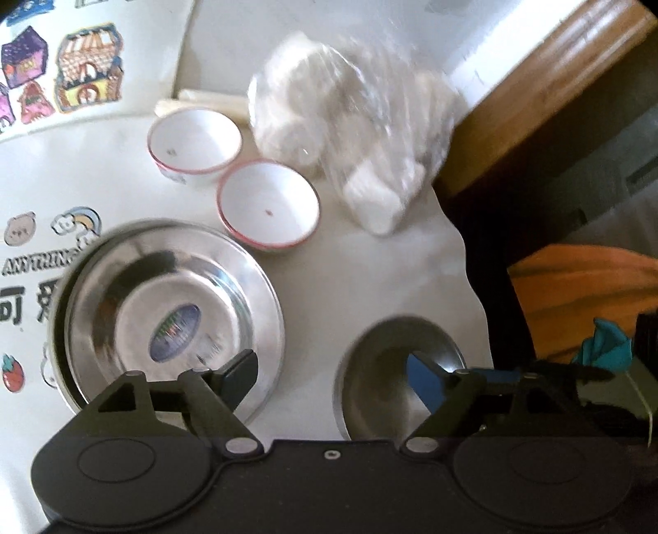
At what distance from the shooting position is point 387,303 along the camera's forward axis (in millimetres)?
303

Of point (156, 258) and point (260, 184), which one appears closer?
point (156, 258)

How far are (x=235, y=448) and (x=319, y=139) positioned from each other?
270 millimetres

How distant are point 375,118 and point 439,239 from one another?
7.41 inches

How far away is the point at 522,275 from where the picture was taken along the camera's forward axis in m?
0.53

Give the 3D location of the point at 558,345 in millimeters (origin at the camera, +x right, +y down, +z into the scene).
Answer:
(439, 120, 469)

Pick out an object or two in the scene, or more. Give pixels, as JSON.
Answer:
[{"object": "steel bowl", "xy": [383, 370]}]

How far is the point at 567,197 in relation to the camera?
40.7 centimetres

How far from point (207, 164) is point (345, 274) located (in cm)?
17.6

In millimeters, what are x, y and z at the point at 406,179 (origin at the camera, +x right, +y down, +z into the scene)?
(65, -93, 254)

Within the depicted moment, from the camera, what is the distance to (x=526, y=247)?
50.9cm

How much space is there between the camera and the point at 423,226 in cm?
36.1

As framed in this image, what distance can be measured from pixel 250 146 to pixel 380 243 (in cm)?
17.6

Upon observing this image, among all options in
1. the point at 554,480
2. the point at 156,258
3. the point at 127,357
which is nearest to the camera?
the point at 554,480

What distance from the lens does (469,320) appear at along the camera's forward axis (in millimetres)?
340

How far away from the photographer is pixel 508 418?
6.4 centimetres

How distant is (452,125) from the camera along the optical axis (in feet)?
0.87

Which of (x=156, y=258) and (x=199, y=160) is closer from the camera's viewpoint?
(x=156, y=258)
